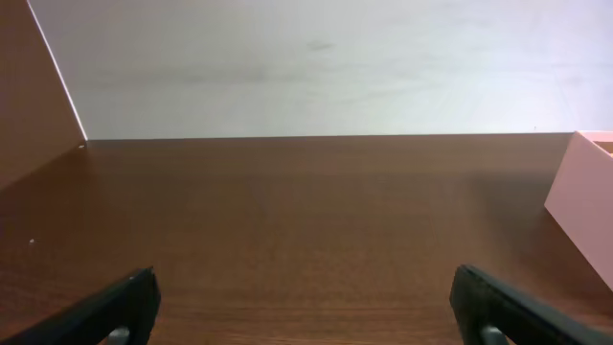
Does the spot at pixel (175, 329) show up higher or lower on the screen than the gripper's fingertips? lower
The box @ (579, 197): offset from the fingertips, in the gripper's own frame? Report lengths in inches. 12 right, then 4 down, then 8 forward
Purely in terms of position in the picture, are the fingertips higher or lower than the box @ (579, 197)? lower
